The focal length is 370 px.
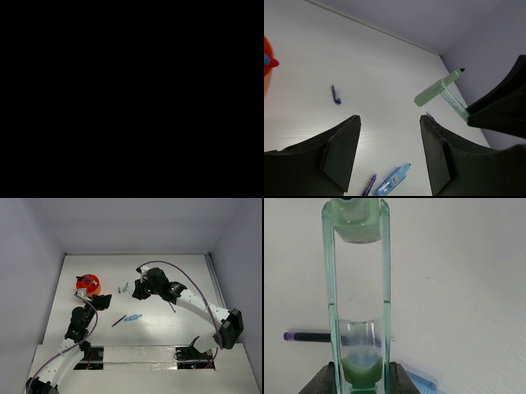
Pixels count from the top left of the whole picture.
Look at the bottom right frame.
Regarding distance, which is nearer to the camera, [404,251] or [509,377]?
[509,377]

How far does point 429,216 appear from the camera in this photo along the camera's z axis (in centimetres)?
35.1

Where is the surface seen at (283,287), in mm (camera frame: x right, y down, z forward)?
(-120, -8, 391)

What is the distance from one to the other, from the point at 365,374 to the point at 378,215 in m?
0.060

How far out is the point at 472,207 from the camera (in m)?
0.340

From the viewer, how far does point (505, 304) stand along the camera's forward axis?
0.324 meters

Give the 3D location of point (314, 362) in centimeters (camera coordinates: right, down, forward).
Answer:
(-8.4, 6.9, 37.2)

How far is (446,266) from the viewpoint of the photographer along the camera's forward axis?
1.121ft

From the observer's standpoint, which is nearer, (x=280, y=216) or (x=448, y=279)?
(x=448, y=279)

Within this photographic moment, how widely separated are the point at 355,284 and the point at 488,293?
128 mm

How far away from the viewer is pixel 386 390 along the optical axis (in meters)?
0.147

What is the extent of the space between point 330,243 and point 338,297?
235mm

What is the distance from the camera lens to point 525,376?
31.3cm

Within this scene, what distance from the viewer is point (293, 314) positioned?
385 mm

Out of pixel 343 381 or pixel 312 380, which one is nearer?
pixel 312 380

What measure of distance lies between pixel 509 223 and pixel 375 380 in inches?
9.34

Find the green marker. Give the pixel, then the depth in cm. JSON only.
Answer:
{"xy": [357, 275], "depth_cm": 36.7}

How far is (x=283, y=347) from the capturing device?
385mm
